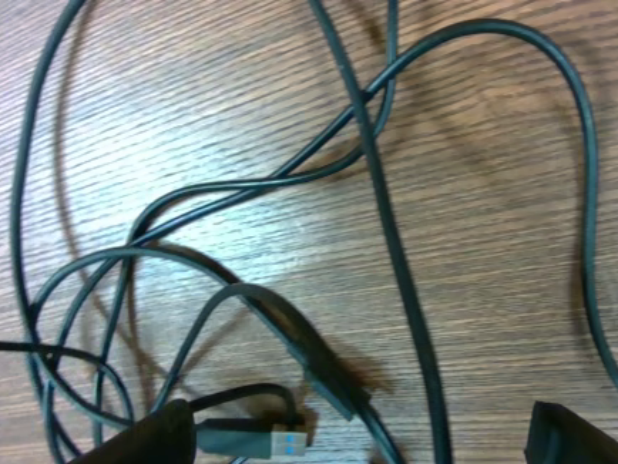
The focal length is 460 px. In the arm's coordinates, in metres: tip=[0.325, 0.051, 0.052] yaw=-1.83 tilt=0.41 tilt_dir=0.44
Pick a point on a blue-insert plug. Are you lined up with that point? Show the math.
Blue-insert plug: pixel (261, 440)
Going straight down, the gripper lands at: (419, 338)
Offset right in the image ≈ -0.056 m
Offset up in the image ≈ -0.042 m
Image right, in the arm's axes = (cos(yaw), sin(yaw)) = (cos(-1.83), sin(-1.83)) = (-0.256, -0.967)
Image up, in the arm's axes = (-sin(yaw), cos(yaw)) = (0.967, -0.256)
Move = offset right × image right + offset up × image up = -0.056 × (-0.256, -0.967) + (-0.042) × (0.967, -0.256) = (-0.026, 0.065) m
New position = tip + move = (0.325, 0.051) + (-0.026, 0.065) = (0.299, 0.116) m
Distance to move = √((-0.026)² + 0.065²) = 0.070 m
Lined up (within 0.02 m)? 0.070 ≥ 0.02, so no
